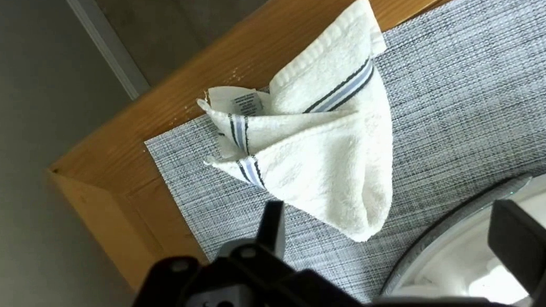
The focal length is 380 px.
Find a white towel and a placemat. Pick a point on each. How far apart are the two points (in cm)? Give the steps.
White towel: at (306, 134), depth ≈ 33.2 cm
Placemat: at (499, 66), depth ≈ 33.4 cm
Gap in the image plane ≈ 17.8 cm
Depth gap = 33.4 - 33.2 = 0.2 cm
Distance = √(gap in the image plane² + depth gap²) = √(17.8² + 0.2²) = 17.8 cm
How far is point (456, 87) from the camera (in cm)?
34.7
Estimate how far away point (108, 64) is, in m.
1.046
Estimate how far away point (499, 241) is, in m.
0.153
